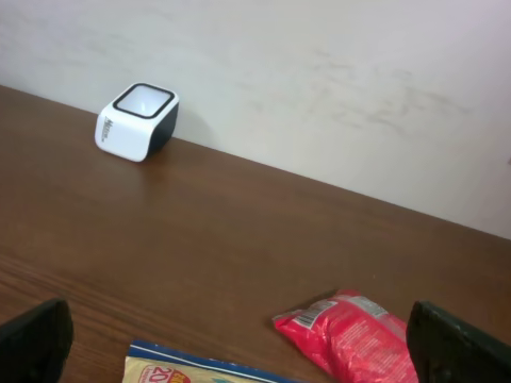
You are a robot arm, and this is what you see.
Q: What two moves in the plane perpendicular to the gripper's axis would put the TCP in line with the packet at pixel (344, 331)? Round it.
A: 9 cm right, then 15 cm down
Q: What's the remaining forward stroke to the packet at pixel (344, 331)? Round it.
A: ~14 cm
